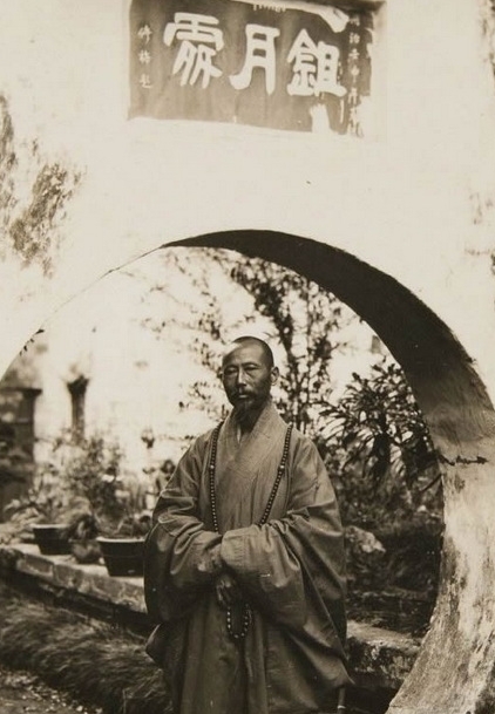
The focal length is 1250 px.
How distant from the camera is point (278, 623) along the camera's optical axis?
4.65 m

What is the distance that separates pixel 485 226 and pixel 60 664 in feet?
16.1

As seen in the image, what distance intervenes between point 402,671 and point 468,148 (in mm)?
2594

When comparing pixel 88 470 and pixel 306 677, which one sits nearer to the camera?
pixel 306 677

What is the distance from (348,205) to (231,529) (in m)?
1.34

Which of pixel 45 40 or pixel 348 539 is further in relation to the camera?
pixel 348 539

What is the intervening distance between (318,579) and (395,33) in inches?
85.8

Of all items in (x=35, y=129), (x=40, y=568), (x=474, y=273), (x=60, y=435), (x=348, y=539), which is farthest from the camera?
(x=60, y=435)

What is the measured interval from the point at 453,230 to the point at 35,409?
9.88m

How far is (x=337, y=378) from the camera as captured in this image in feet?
29.3

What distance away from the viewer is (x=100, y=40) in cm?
448

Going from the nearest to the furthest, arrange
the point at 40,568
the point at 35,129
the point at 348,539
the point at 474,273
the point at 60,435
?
1. the point at 35,129
2. the point at 474,273
3. the point at 348,539
4. the point at 40,568
5. the point at 60,435

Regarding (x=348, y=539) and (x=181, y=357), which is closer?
(x=348, y=539)

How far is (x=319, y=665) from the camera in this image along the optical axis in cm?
468

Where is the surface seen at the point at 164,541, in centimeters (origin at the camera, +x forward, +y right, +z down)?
(470, -31, 70)

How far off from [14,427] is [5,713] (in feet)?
19.5

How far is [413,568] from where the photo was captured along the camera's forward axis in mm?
7806

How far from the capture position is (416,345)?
5.31m

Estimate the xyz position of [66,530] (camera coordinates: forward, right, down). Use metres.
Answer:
(10.16, -1.49, 1.43)

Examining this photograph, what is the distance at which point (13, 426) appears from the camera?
1314 cm

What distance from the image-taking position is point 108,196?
448cm

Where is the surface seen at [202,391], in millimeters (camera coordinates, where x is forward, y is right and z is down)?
(9756, -354, 266)

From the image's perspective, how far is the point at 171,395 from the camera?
10603mm
